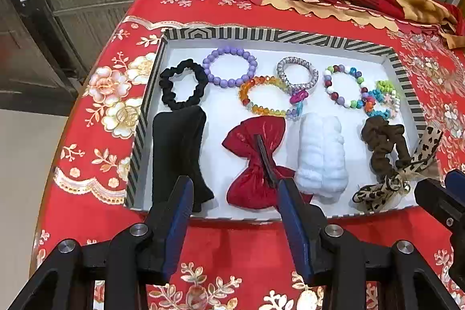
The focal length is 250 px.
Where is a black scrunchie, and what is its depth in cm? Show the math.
Position in the image: (187, 64)
Endpoints: (162, 90), (207, 77)
Span in pixels = sqrt((207 - 162)**2 + (90 - 77)**2) = 47 px
Real span ~ 5.5 cm
Depth = focal length * real span / span in pixels = 250 * 5.5 / 47 = 29.3 cm
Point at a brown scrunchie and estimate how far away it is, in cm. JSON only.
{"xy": [379, 133], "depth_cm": 25.2}
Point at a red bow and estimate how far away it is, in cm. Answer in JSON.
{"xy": [249, 191], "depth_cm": 22.1}
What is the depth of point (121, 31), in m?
0.33
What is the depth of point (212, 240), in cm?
21.4
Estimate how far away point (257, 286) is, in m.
0.19
